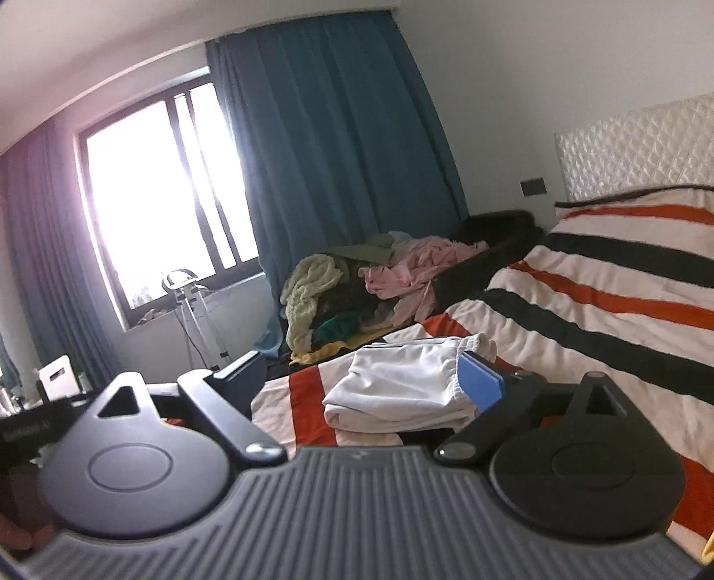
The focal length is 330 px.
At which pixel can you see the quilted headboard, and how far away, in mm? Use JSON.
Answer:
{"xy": [633, 142], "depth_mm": 841}

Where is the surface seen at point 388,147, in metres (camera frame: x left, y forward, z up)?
(-0.146, 2.048, 0.861)

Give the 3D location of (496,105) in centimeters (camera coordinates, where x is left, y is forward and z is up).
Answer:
(-71.1, 154.6, 95.3)

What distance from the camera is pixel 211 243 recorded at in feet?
6.563

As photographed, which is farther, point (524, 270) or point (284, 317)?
point (284, 317)

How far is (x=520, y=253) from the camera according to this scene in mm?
1484

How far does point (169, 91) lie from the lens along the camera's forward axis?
1781mm

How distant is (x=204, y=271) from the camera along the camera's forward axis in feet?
6.606

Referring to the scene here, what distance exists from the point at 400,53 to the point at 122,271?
2.462 meters

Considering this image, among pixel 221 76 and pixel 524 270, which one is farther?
pixel 221 76

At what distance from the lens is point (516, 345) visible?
0.703 meters

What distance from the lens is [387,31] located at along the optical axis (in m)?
1.945

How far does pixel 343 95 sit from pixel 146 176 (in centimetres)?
144.0

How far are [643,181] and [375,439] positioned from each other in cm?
120.4

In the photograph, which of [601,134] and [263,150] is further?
[263,150]

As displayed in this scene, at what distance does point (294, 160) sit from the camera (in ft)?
6.191

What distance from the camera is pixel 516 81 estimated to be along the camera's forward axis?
1.331 m

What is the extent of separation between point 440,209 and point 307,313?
1163 millimetres
